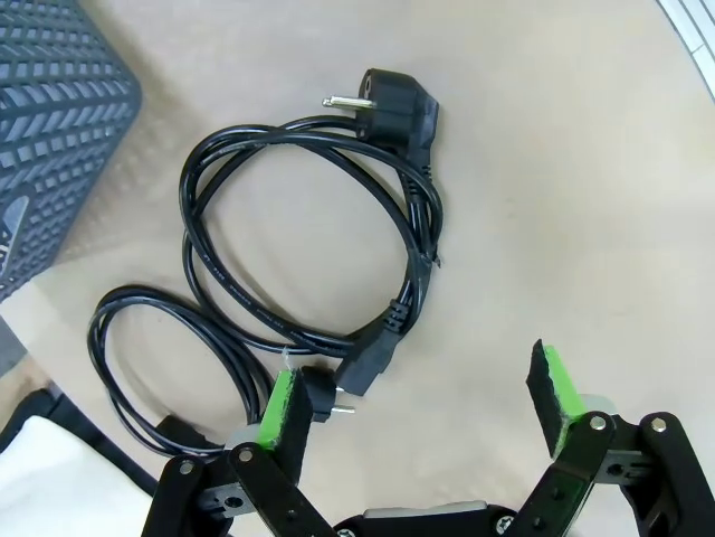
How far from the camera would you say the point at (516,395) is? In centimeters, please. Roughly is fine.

Maybe 26 centimeters.

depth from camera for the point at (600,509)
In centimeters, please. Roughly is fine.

About 30 centimeters.

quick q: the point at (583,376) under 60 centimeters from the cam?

Yes

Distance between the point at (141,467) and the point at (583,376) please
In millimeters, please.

They're about 439 millimeters apart.

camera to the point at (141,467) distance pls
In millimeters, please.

Roughly 369 millimeters from the viewpoint.

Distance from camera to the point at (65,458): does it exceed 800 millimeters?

No

